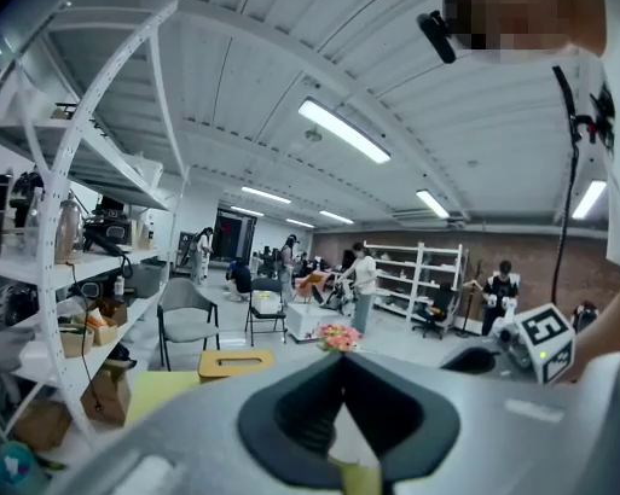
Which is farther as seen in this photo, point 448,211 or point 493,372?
point 448,211

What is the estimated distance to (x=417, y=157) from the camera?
6.576 feet

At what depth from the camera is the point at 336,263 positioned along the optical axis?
5.446 metres

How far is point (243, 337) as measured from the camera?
2.259 metres

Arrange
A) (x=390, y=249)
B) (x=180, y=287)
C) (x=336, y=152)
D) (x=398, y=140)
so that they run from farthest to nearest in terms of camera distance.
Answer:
(x=390, y=249) > (x=336, y=152) > (x=398, y=140) > (x=180, y=287)

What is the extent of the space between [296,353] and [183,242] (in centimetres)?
458.2

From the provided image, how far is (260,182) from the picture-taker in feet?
15.371

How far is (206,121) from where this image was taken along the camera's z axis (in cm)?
241.3

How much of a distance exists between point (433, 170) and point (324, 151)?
1.728 meters

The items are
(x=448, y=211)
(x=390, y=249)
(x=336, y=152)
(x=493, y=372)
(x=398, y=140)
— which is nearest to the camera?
(x=493, y=372)

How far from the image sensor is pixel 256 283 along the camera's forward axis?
2.492 meters

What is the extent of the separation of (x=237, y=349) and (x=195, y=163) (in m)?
4.243

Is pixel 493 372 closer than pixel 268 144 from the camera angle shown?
Yes

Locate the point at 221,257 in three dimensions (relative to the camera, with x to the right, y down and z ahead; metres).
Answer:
(-2.658, 0.277, 5.326)

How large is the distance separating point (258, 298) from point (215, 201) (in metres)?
4.099

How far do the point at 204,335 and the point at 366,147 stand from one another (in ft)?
8.065

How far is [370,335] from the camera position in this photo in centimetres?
292.9

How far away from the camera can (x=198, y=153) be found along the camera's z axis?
3.483 m

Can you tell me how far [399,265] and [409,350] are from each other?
9.065 ft

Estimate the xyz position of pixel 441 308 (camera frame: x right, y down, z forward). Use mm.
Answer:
(2716, 1252, 3062)

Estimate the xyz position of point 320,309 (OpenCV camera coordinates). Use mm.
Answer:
(151, 930, 2621)

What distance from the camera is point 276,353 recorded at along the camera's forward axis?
198.1 centimetres

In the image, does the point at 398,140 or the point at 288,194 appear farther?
the point at 288,194
